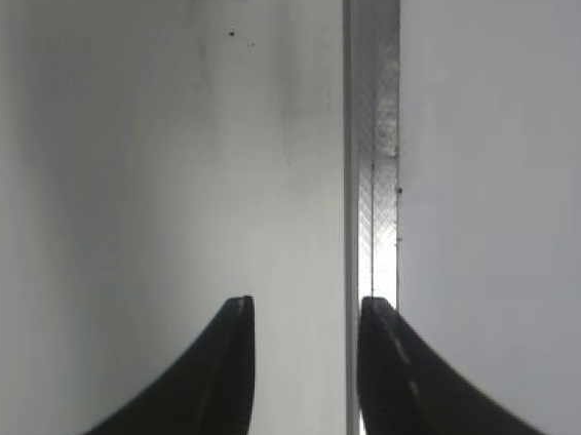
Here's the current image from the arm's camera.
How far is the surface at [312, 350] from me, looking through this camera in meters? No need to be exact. About 0.23 m.
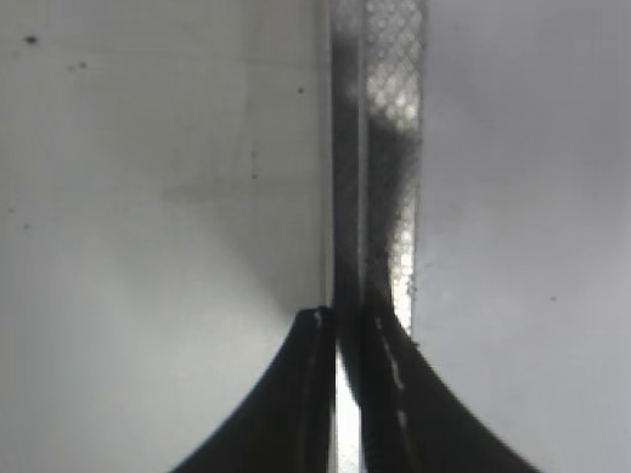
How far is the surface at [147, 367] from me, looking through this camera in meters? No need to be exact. About 0.14 m.
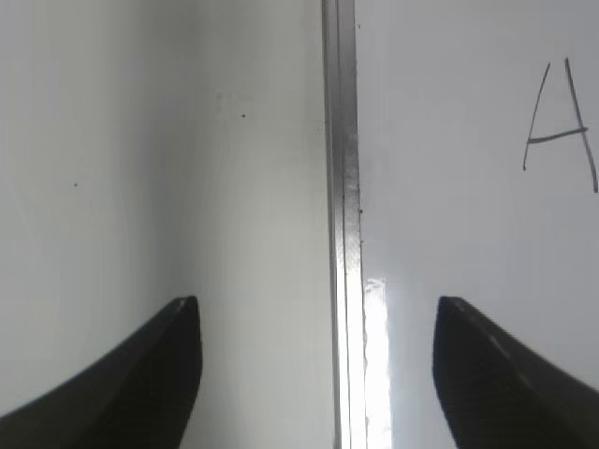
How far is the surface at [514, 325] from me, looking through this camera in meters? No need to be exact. About 0.31 m.
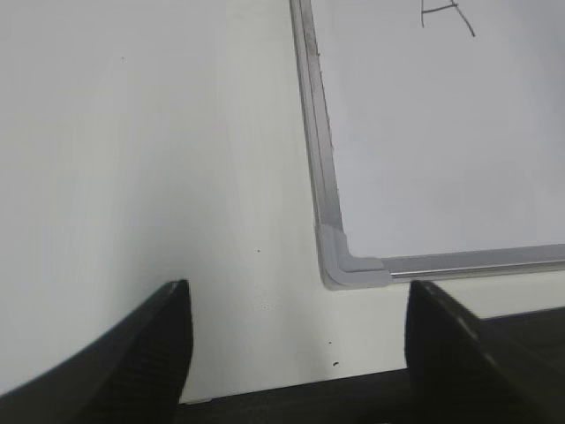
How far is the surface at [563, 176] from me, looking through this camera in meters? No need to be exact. About 0.37 m.
